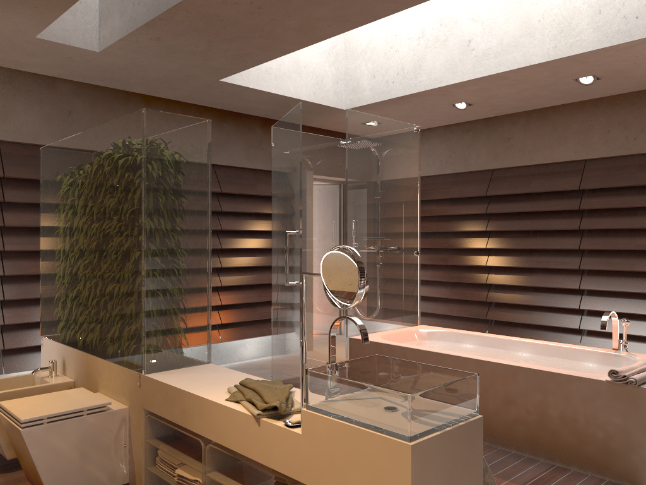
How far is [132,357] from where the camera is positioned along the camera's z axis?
2603 millimetres

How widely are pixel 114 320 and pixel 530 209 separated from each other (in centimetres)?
432

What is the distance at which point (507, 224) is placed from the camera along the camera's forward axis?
587 cm

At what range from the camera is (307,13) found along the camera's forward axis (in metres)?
3.17

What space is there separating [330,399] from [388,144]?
10.3 feet

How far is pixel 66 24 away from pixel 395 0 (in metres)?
2.18

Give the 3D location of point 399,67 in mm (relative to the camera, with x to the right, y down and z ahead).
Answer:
(677, -1558, 4980)

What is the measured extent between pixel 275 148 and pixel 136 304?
2.41m

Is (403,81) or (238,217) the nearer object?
(403,81)

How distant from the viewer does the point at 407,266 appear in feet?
15.3

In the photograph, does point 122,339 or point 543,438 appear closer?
point 122,339

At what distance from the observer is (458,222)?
6316 millimetres

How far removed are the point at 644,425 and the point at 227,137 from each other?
4444 mm

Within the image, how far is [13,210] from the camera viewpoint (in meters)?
4.39

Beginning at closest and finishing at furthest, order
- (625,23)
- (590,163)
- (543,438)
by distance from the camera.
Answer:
(543,438) < (625,23) < (590,163)

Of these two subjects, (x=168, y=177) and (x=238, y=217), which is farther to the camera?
(x=238, y=217)

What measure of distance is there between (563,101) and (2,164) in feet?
15.8

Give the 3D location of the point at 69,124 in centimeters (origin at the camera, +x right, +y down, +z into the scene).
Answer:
(-213, -99, 470)

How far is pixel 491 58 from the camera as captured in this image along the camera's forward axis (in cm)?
432

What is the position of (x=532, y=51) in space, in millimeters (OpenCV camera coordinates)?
(1530, -1392, 4080)

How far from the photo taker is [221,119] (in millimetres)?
5729

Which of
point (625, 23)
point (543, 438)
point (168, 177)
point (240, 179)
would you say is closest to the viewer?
point (168, 177)

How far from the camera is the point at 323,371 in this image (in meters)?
1.79
